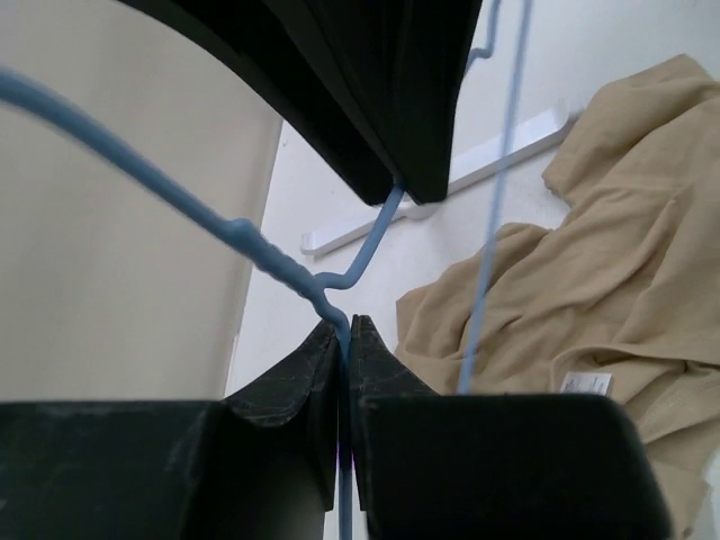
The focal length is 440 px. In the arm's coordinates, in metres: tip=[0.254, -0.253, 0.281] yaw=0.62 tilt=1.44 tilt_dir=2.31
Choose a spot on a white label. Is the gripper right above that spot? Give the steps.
White label: at (578, 383)
Going straight down, the gripper lands at: (592, 427)
Gap right in the picture ≈ 0.003 m
Gap up in the picture ≈ 0.028 m
Picture right, in the arm's axes = (cos(yaw), sin(yaw)) = (cos(0.62), sin(0.62)) = (0.814, 0.581)
Picture up, in the arm's axes = (-sin(yaw), cos(yaw)) = (-0.581, 0.814)
Move = gap right * picture right + gap up * picture up = 0.003 * (0.814, 0.581) + 0.028 * (-0.581, 0.814) = (-0.014, 0.025) m
Target = tip + move = (0.254, -0.253) + (-0.014, 0.025) = (0.240, -0.228) m
Length of the move = sqrt((-0.014)^2 + 0.025^2) = 0.029 m
Lined up (within 0.02 m)? 0.029 >= 0.02, so no
